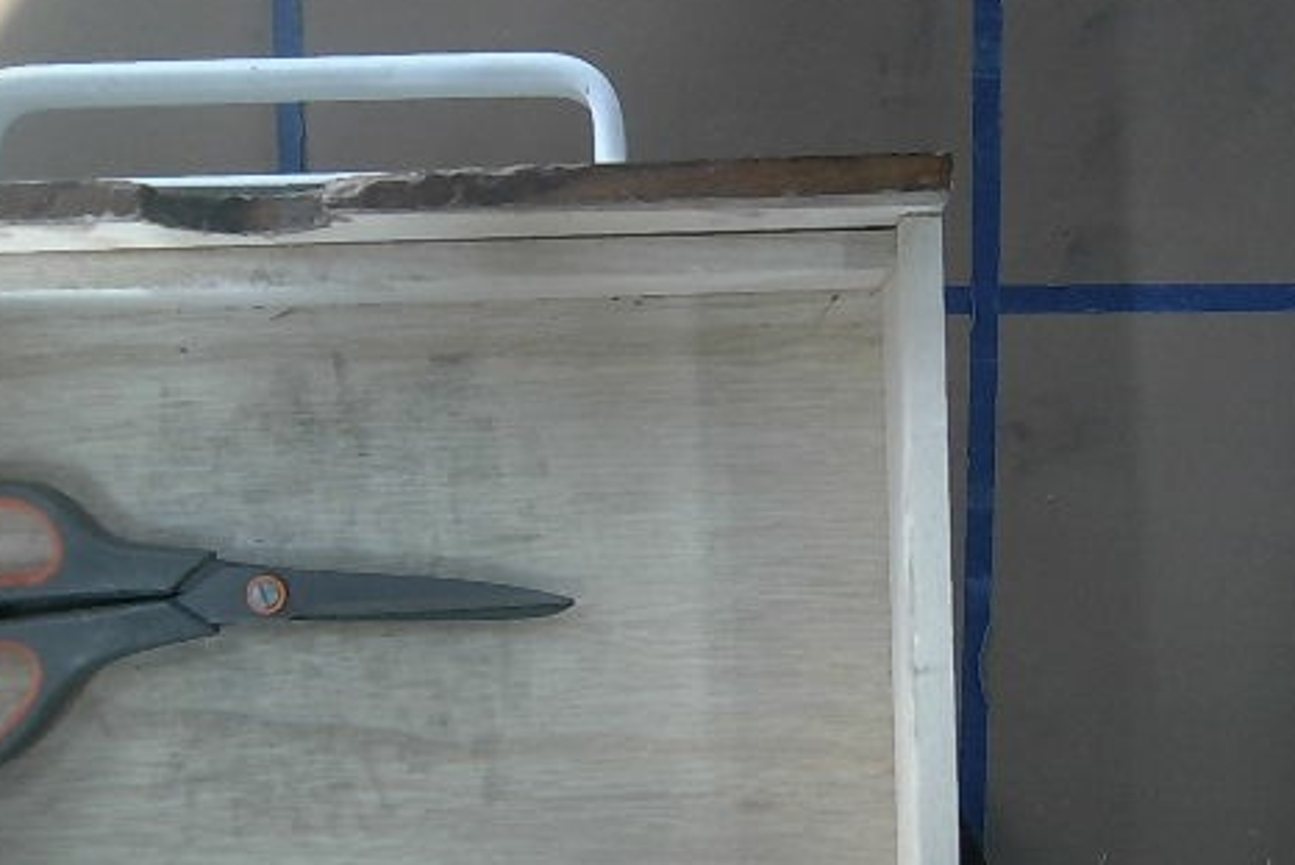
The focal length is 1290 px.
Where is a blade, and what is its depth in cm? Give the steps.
Location: (232, 593)
Opposite edges: (179, 593), (551, 593)
Apparent size = 551 - 179 = 372 px
True size ≈ 9.7 cm
Distance = focal length · true size / apparent size = 1290 · 9.7 / 372 = 33.6 cm
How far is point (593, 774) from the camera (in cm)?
34.8
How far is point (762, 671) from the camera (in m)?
0.348
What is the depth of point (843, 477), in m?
0.346
